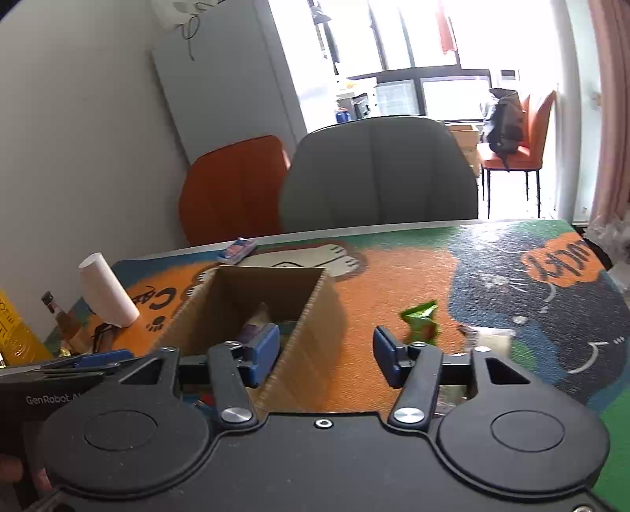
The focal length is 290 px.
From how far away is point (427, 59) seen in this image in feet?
7.68

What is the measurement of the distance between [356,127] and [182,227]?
0.70 m

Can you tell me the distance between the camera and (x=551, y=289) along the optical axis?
0.30 metres

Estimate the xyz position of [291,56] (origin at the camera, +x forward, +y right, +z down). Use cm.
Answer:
(79.5, -10.8, -67.3)

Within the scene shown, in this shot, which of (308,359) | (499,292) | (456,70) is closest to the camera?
(308,359)

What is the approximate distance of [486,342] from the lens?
25.1 cm

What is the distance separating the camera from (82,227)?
2.204ft

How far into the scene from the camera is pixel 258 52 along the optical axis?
0.76 metres

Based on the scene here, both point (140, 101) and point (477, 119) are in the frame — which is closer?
point (140, 101)

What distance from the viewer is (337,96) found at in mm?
1547

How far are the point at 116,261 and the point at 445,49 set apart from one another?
2.59 metres

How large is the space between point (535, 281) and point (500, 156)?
152.2 centimetres

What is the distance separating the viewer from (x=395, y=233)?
506 millimetres

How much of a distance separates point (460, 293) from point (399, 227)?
0.20m

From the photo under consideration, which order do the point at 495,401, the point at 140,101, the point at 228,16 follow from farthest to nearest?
1. the point at 140,101
2. the point at 228,16
3. the point at 495,401

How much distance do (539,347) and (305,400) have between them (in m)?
0.26

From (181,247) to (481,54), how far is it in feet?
10.34

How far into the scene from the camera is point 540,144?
130.3cm

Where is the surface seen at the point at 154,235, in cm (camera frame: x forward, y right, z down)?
(94.7, -62.1, -9.3)

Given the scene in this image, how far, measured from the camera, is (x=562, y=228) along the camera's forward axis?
1.282ft

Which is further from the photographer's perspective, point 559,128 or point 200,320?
point 559,128

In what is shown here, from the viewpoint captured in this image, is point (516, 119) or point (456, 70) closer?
point (516, 119)

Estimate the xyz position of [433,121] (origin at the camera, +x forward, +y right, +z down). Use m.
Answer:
(0.595, 0.255, -0.323)
